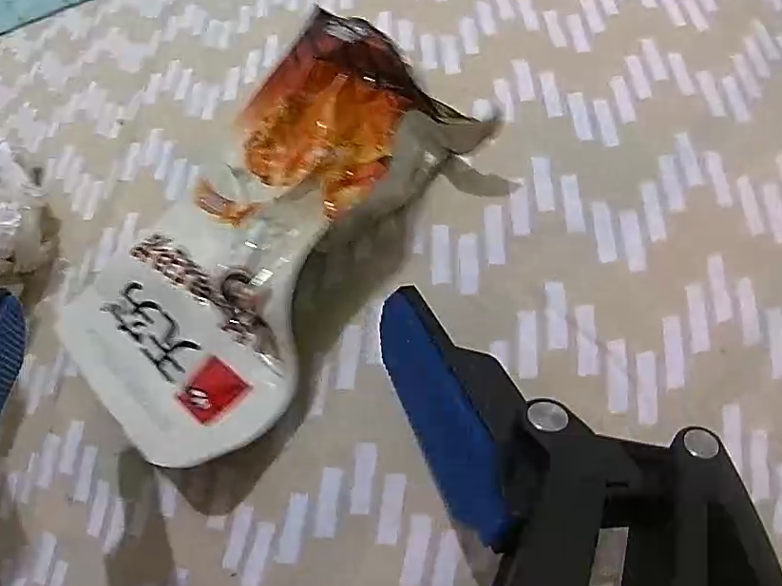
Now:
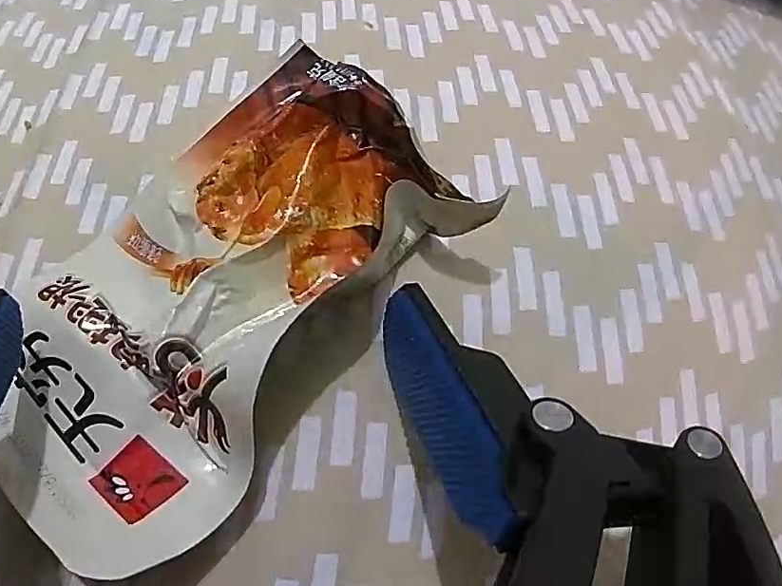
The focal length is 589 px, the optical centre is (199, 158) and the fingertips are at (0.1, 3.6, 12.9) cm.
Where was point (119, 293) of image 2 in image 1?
[194, 242]
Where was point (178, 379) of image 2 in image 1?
[239, 304]
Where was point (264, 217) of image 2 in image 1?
[299, 160]
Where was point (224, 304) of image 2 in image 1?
[273, 238]
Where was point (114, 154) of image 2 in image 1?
[190, 132]
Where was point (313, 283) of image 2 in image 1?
[342, 209]
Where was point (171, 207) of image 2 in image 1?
[228, 165]
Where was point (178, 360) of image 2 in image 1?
[238, 288]
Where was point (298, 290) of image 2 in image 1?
[334, 218]
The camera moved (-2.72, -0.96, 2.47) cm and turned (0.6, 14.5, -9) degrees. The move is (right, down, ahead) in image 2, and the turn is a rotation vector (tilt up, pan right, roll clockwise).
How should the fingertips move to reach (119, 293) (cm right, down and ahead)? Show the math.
In image 1: (194, 242)
Lens distortion: small
Corrected for the turn = (194, 242) rotated by (-0.6, -14.5, 9) degrees = (27, 238)
Disparity in x = 27 - 119 = -92 px
Pixels from centre = 27 - 199 = -172 px
Depth = (focal length × move right - pixels from centre × move ahead) / disparity = (589 × (-2.72) - (-172) × 2.47) / (-92) = (-1602.08 - (-424.84)) / (-92) = -1177.24 / (-92) = 12.8 cm
Right of the camera = (x - centre x) × depth / focal length = (119 - 199) × 12.8 / 589 = -1.7 cm
Down from the camera = (y - centre y) × depth / focal length = (293 - 158) × 12.8 / 589 = 2.9 cm
From the fingertips = (right, down, depth) - fingertips = (-1.7, 2.9, 12.8) - (0.1, 3.6, 12.9) = (-1.8, -0.7, -0.1) cm
Between the fingers? yes
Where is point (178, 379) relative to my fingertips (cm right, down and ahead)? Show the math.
In image 1: (239, 304)
Lens distortion: small
Corrected for the turn = (239, 304) rotated by (-0.6, -14.5, 9) degrees = (64, 306)
Disparity in x = 64 - 178 = -114 px
Pixels from centre = 64 - 199 = -135 px
Depth = (focal length × move right - pixels from centre × move ahead) / disparity = (589 × (-2.72) - (-135) × 2.47) / (-114) = (-1602.08 - (-333.45)) / (-114) = -1268.63 / (-114) = 11.1 cm
Right of the camera ≈ -0.4 cm
Down from the camera ≈ 4.4 cm
From the fingertips = (right, down, depth) - fingertips = (-0.4, 4.4, 11.1) - (0.1, 3.6, 12.9) = (-0.5, 0.8, -1.8) cm
Between the fingers? yes
